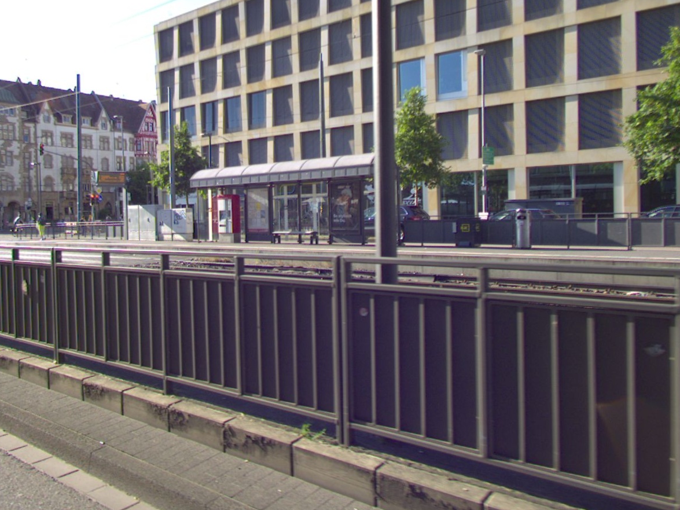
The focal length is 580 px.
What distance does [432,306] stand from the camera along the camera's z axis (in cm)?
667

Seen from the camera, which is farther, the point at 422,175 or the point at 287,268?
the point at 422,175

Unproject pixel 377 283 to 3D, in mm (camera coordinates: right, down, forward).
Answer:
(742, 567, 12507)

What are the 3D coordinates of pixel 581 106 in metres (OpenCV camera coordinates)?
(13.02, -7.96, 33.55)

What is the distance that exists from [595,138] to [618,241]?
19.3m

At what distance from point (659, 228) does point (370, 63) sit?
1499 cm

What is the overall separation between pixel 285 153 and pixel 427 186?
12191 millimetres

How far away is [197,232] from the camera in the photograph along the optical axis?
83.1 feet

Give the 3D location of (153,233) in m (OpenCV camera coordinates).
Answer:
(-8.82, -0.98, 26.38)

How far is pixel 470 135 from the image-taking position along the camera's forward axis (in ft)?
120

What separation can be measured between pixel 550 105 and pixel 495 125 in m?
3.15

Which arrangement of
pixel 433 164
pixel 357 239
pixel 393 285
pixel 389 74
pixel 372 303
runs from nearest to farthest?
pixel 389 74 → pixel 372 303 → pixel 393 285 → pixel 357 239 → pixel 433 164

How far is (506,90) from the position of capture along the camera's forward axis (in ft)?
117

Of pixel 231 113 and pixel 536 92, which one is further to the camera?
pixel 231 113

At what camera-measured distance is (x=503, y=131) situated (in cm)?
3597

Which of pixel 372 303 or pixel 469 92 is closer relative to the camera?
pixel 372 303

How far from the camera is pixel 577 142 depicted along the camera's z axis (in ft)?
110

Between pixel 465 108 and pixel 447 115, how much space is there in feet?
4.57

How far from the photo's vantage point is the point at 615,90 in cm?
3257

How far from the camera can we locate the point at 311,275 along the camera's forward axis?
49.0 ft

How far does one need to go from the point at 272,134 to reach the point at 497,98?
17391 mm

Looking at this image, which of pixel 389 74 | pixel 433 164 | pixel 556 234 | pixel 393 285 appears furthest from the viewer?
pixel 433 164

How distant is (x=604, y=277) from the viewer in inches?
490
